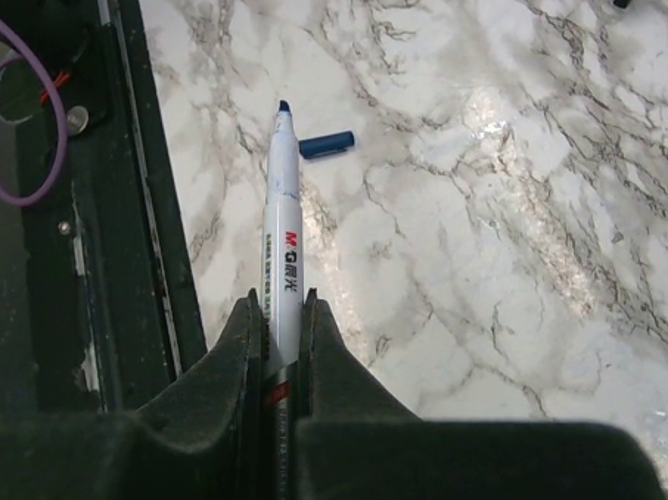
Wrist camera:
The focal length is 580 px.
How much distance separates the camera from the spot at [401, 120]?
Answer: 0.404 metres
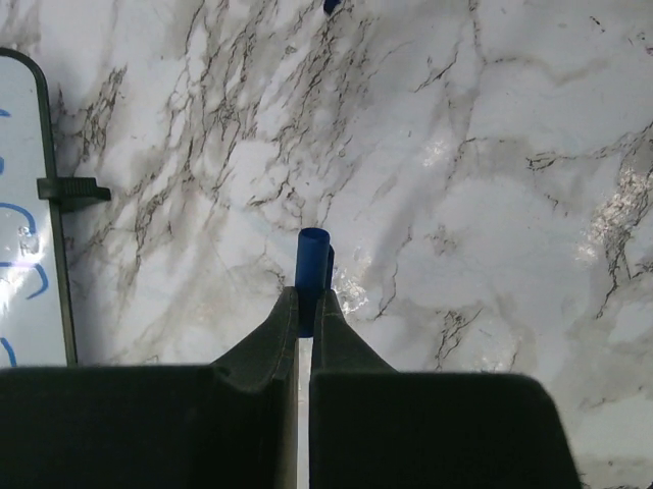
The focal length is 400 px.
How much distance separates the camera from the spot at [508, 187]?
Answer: 0.201 metres
